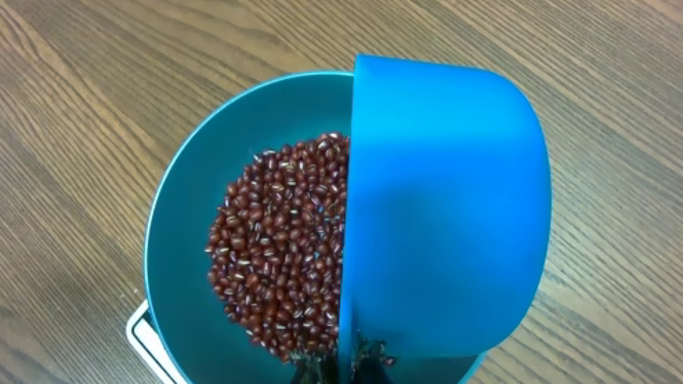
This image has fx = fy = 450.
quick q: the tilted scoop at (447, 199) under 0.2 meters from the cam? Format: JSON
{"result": true}

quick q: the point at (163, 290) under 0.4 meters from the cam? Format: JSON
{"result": true}

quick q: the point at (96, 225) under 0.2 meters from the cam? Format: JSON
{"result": false}

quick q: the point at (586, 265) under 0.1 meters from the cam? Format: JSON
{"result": false}

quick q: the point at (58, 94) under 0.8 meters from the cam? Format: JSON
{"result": true}

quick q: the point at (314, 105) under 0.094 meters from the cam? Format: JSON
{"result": false}

